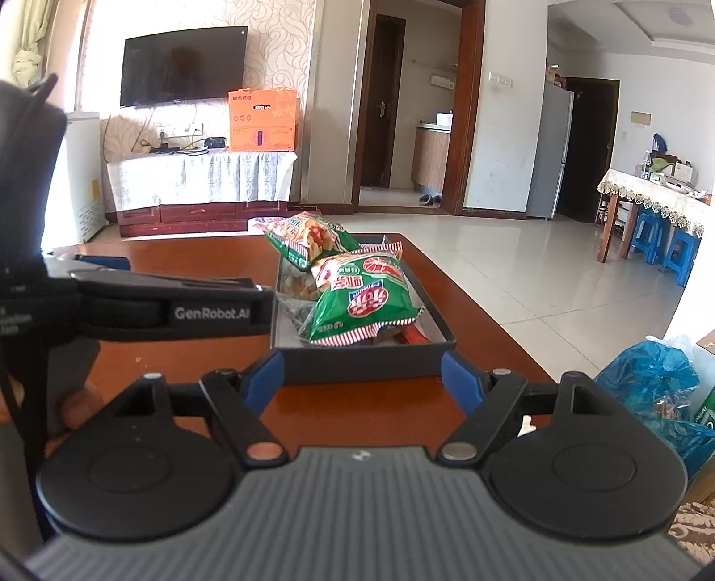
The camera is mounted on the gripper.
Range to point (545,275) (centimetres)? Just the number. 184.2
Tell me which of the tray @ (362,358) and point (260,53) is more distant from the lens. point (260,53)
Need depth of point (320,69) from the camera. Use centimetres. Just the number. 204.4
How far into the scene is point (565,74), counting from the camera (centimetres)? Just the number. 368.9
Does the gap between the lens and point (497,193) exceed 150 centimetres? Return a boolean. true
